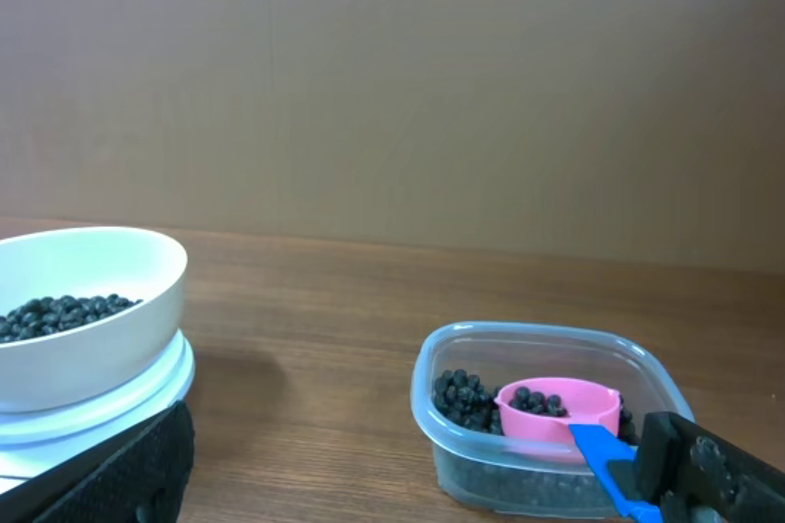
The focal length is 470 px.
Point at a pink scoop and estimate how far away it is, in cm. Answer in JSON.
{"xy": [590, 400], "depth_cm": 31.4}
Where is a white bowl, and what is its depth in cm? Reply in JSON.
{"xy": [41, 372], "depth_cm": 25.9}
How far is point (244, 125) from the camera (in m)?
0.585
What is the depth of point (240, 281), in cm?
52.6
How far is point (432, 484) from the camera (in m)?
0.302
